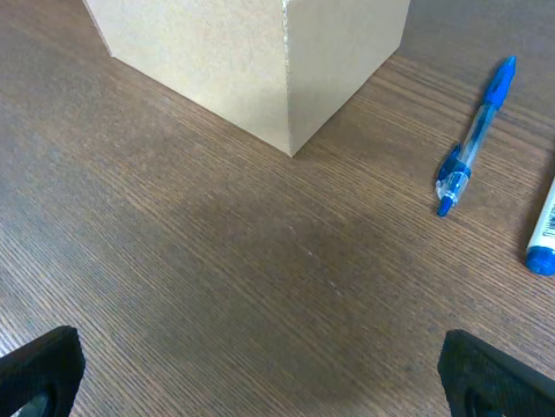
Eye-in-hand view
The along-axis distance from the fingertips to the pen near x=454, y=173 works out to 131 mm.
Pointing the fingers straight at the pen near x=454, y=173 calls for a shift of 109 mm to the right and 0 mm up.
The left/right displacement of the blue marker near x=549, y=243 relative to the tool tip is 137 mm to the right.
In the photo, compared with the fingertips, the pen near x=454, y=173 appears higher.
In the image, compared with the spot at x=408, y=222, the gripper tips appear lower.
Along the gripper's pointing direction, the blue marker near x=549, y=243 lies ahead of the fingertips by 84 mm.
